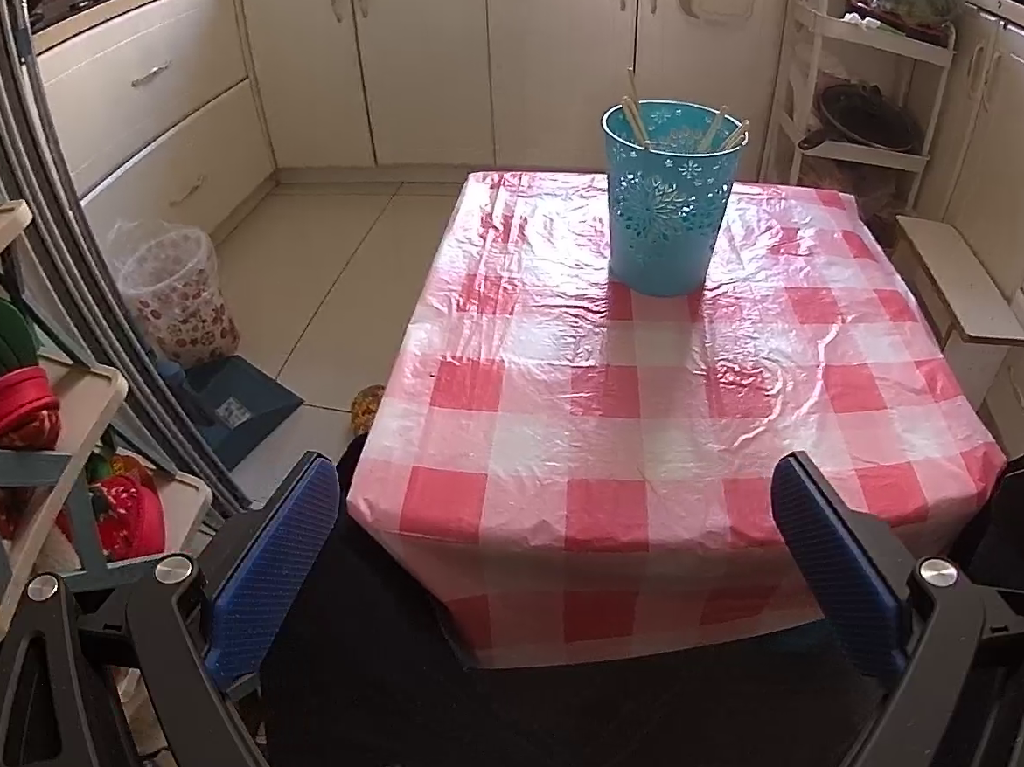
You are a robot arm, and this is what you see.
I'm wondering whether the teal perforated holder is less wide than 20 cm.
1) No
2) Yes
2) Yes
Which is further off, the small wooden stool or the tabletop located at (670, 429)?
1) the small wooden stool
2) the tabletop
1) the small wooden stool
Find which of the patterned waste bin and the teal perforated holder lies farther from the camera.
1) the teal perforated holder
2) the patterned waste bin
2) the patterned waste bin
